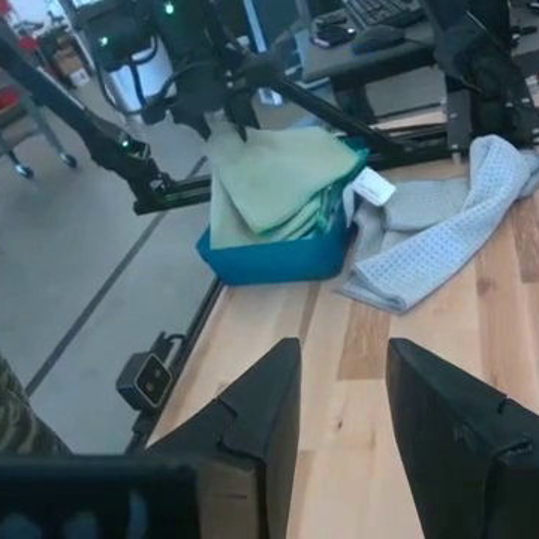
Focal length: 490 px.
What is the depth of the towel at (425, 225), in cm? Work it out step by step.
Actual span ≈ 27.5 cm
Edges: (340, 292), (522, 151)
Span in the image = √((522 - 340)² + (292 - 151)²) = 230 px
Depth = focal length × actual span / span in the image = 490 × 27.5 / 230 = 58.6 cm
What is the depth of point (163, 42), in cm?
57.4
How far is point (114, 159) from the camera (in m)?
0.836
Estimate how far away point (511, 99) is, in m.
0.664
